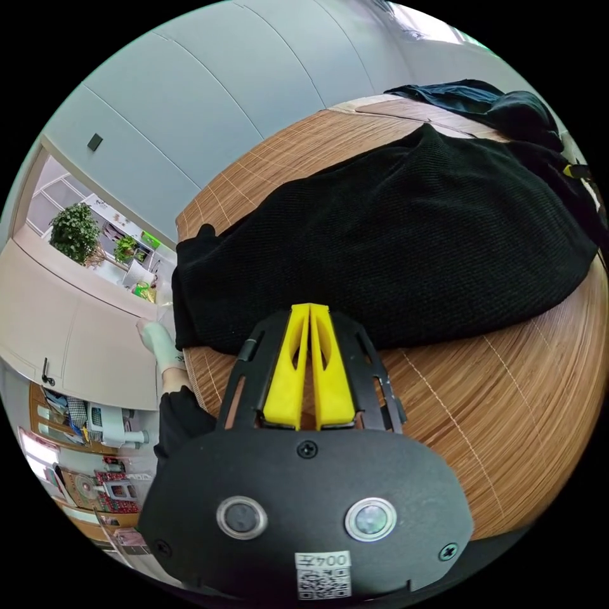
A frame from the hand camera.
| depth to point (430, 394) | 12.8 centimeters |
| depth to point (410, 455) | 4.0 centimeters |
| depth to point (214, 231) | 37.0 centimeters |
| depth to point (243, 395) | 6.7 centimeters |
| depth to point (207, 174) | 94.7 centimeters |
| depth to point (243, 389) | 7.0 centimeters |
